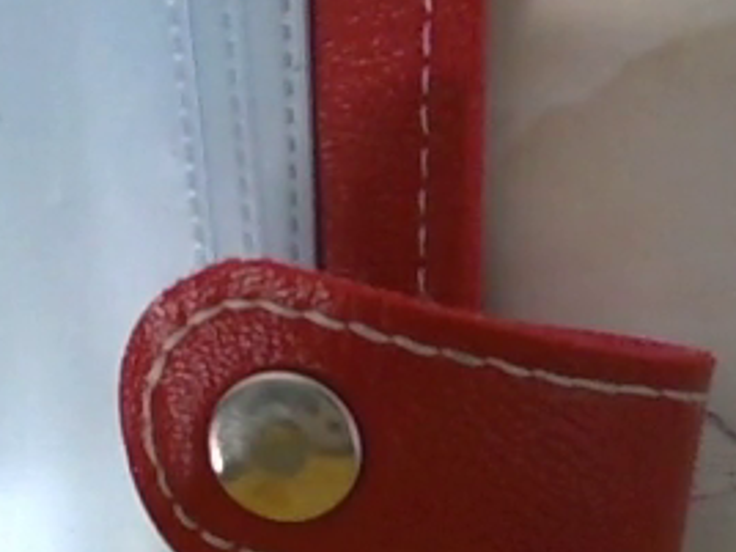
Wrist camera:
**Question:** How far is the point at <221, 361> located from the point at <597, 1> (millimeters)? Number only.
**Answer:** 39

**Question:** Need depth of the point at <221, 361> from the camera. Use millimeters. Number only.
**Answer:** 67

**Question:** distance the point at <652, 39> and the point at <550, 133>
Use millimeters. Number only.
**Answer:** 10

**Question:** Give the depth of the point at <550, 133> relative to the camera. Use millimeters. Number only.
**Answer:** 84

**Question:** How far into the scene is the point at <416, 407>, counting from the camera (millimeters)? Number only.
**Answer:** 67

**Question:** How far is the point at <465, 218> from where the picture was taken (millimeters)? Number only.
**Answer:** 81

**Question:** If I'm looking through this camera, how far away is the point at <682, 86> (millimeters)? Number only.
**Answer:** 80

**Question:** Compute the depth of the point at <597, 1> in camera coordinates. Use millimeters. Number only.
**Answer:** 81

